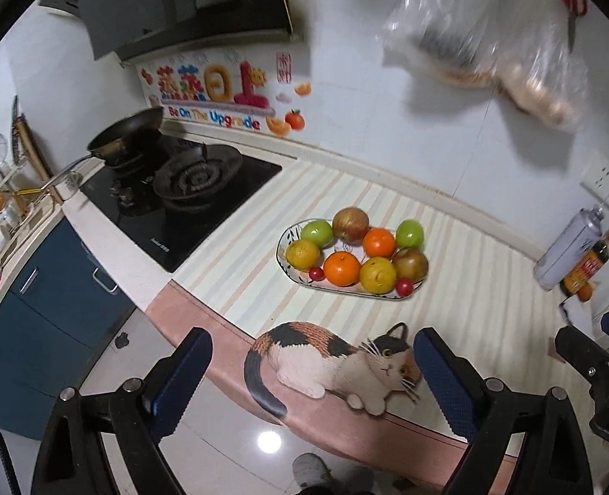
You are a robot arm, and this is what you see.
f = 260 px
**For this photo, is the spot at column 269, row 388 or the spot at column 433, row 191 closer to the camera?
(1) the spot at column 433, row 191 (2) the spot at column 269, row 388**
2

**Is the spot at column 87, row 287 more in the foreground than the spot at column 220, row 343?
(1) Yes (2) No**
2

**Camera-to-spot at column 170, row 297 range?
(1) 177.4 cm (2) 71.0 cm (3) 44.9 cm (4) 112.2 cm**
3

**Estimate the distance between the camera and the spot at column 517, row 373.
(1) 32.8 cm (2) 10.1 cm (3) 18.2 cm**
1

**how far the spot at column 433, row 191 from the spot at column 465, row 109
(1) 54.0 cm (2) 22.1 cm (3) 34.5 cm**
2

